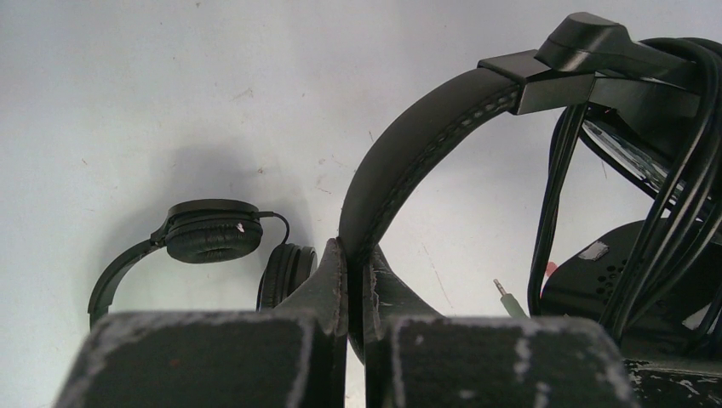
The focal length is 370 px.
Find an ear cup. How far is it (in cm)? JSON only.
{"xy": [203, 241], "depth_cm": 24.9}
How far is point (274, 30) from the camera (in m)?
0.333
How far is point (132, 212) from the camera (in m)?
0.306
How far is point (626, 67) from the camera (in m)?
0.104
